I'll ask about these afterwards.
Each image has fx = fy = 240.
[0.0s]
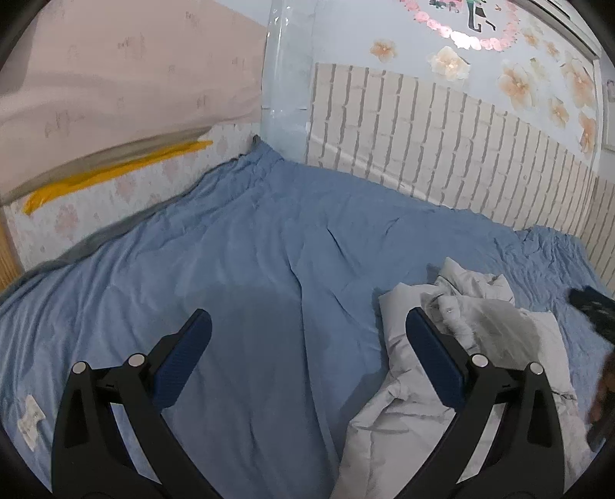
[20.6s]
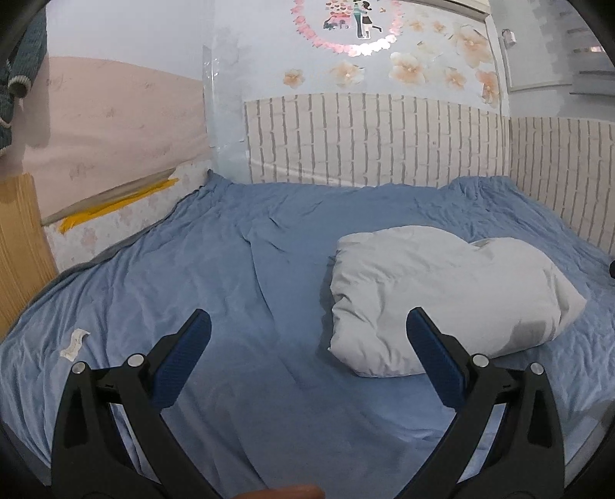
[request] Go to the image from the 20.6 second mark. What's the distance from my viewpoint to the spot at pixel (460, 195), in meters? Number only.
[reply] 1.244
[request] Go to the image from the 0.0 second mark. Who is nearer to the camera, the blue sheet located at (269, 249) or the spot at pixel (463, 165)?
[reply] blue sheet located at (269, 249)
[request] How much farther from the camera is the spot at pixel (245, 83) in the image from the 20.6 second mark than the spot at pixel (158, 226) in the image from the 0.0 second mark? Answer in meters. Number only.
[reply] 0.747
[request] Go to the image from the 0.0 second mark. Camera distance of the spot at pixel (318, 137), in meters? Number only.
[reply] 1.232
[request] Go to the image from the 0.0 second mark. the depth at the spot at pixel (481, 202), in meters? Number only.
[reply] 1.168
